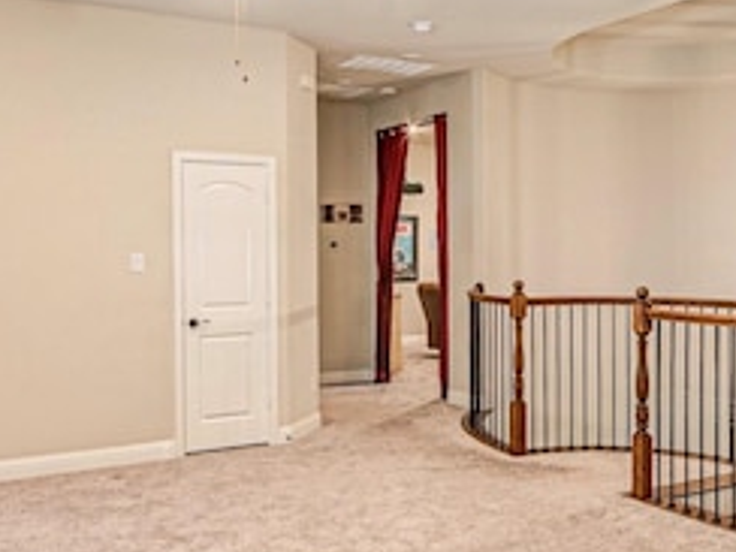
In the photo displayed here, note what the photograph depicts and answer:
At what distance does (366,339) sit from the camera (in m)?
10.0

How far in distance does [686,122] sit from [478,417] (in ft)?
11.7

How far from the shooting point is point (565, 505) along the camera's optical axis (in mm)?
5050

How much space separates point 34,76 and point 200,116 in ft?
3.55

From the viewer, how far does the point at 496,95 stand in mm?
8129

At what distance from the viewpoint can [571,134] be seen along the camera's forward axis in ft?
28.0

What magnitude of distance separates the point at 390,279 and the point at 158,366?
3.79 meters

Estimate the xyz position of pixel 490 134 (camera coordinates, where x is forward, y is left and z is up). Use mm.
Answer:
(8100, -1098, 1264)

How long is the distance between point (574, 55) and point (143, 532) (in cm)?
543

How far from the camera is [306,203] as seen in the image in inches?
281

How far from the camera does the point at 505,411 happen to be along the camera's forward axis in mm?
7850

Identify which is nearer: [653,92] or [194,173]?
[194,173]

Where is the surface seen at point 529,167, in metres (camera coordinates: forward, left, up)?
(8.40, -1.50, 1.01)

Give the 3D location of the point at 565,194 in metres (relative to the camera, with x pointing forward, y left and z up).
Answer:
(8.55, -1.87, 0.77)

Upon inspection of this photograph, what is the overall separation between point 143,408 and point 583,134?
15.5 feet

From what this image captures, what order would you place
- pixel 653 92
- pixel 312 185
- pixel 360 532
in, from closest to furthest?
pixel 360 532, pixel 312 185, pixel 653 92

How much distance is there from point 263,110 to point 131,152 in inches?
39.6

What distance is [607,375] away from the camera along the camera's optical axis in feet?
27.6

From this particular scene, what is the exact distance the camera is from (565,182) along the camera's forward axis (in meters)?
8.55

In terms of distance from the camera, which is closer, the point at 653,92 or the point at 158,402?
the point at 158,402

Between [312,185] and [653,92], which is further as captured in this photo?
[653,92]

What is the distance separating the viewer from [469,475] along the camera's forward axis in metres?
5.78

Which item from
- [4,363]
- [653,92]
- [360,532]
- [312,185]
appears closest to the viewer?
[360,532]
